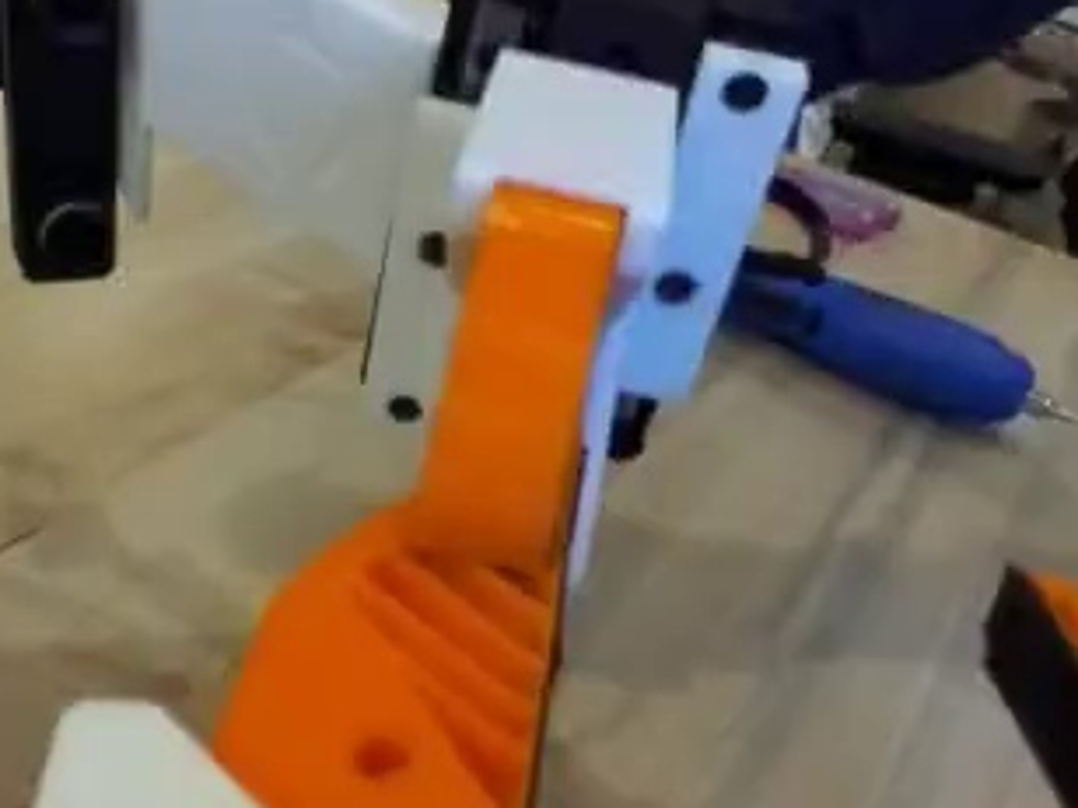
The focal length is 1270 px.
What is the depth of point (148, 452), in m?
0.487
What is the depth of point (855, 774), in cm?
41.9
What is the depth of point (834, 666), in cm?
46.2
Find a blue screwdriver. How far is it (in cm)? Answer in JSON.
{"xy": [911, 355], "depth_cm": 61.4}
